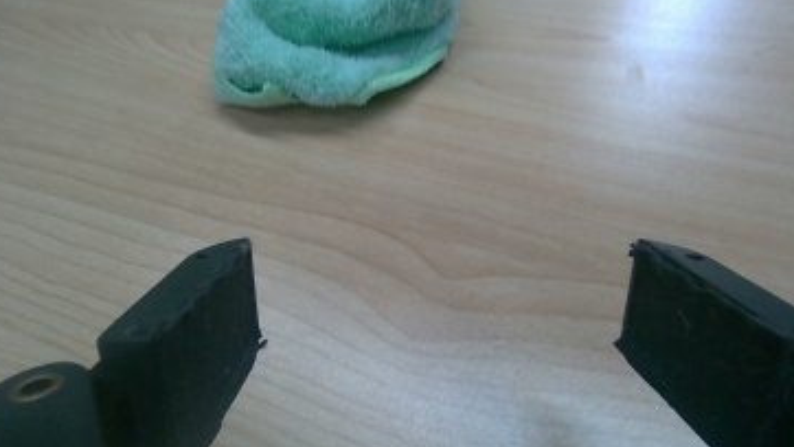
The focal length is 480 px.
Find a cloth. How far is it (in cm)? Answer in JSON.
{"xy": [334, 31], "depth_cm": 21.3}
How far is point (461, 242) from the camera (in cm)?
17.2
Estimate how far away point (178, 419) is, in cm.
6.7
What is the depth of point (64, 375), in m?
0.060
